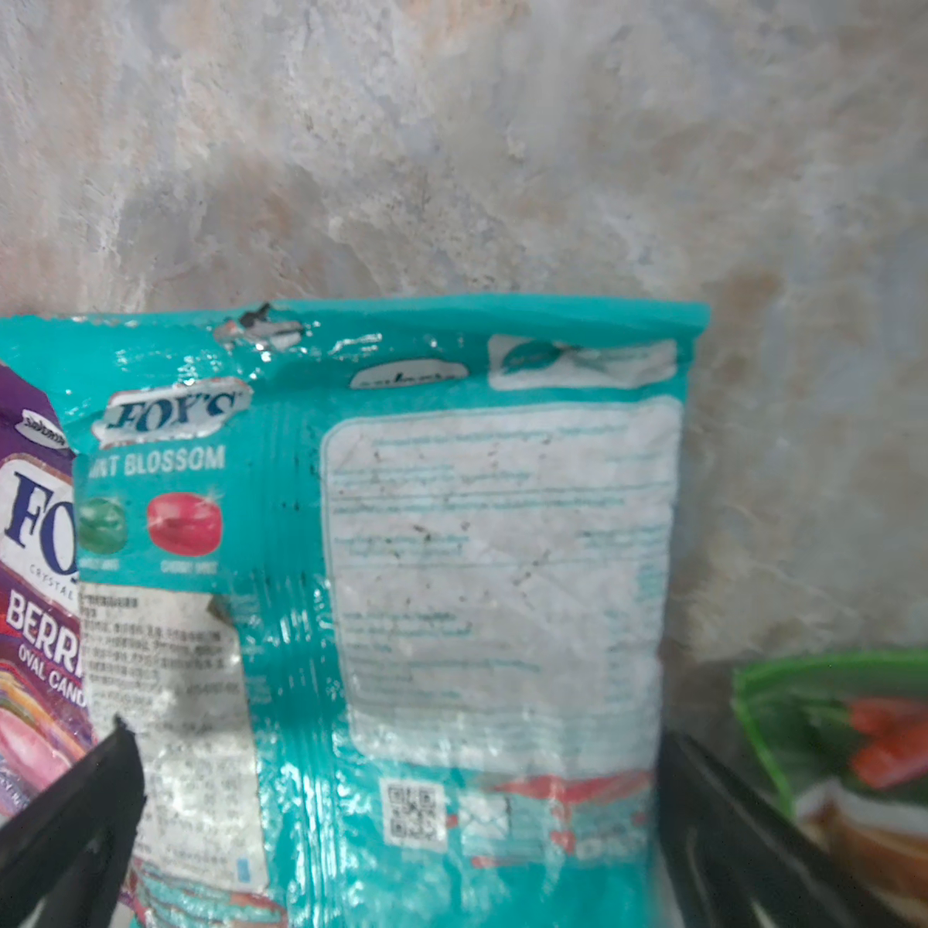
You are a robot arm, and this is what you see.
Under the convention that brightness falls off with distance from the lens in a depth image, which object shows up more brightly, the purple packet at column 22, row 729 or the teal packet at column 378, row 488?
the teal packet
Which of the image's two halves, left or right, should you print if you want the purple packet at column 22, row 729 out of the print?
right
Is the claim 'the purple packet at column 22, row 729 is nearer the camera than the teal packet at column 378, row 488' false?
yes
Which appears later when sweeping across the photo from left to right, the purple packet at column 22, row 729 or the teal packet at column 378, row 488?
the teal packet
